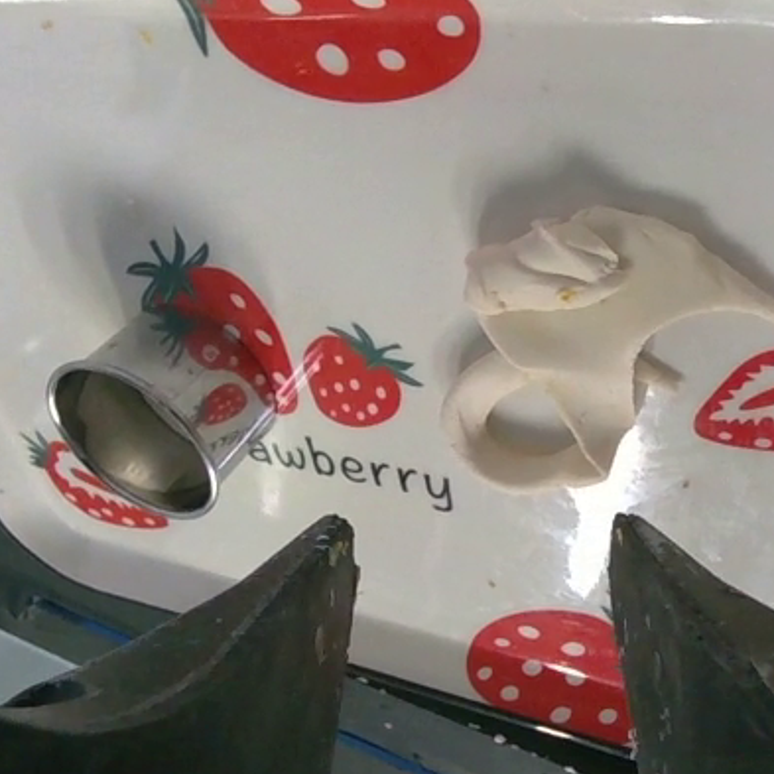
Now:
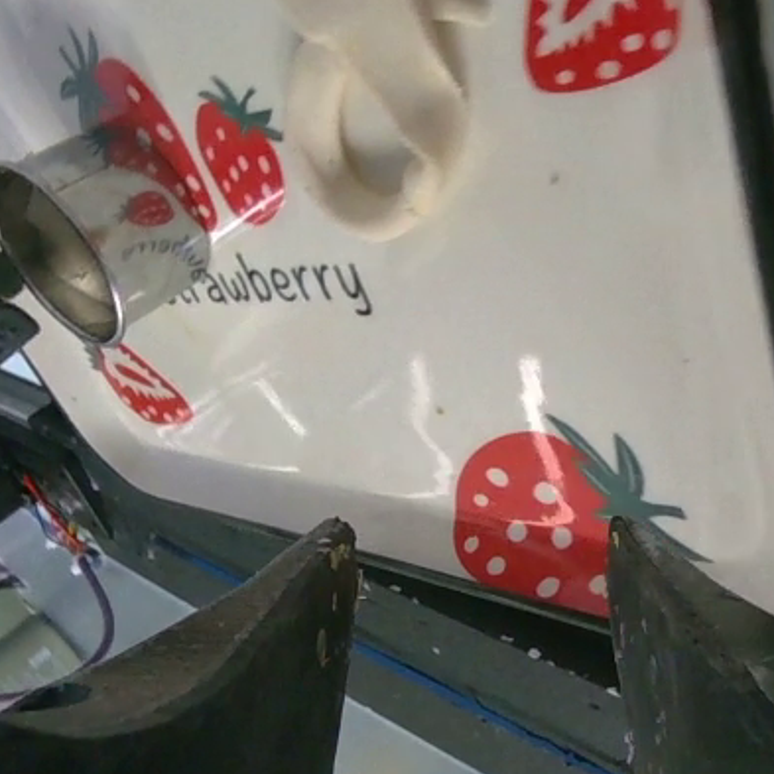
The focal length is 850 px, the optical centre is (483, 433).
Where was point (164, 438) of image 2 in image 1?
[117, 536]
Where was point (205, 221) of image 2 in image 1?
[279, 406]
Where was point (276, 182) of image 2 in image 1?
[389, 406]
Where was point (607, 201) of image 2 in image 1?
[725, 507]
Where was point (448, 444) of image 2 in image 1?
[486, 604]
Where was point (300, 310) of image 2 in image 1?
[364, 489]
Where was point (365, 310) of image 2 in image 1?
[444, 507]
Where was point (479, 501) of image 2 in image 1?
[500, 642]
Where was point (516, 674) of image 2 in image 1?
[473, 750]
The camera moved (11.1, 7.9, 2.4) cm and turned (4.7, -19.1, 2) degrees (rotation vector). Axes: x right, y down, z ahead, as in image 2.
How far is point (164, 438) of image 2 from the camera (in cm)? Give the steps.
Match in image 1: (117, 536)
Lens distortion: small
With the camera's turn undone = (117, 536) rotated by (-4.7, 19.1, -2) degrees = (423, 604)
Shift in x = 423 - 164 = 259 px
Pixels from centre = 423 - 483 = -60 px
Depth = (focal length * move right - pixels from centre * move ahead) / shift = (850 * 11.1 - (-60) * 2.4) / 259 = (9435 - (-144)) / 259 = 9579 / 259 = 37.0 cm
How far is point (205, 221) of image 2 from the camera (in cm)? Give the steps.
Match in image 1: (279, 406)
Lens distortion: small
With the camera's turn undone = (279, 406) rotated by (-4.7, 19.1, -2) degrees = (567, 478)
Shift in x = 567 - 205 = 362 px
Pixels from centre = 567 - 483 = 84 px
Depth = (focal length * move right - pixels from centre * move ahead) / shift = (850 * 11.1 - 84 * 2.4) / 362 = (9435 - 201.6) / 362 = 9233.4 / 362 = 25.5 cm
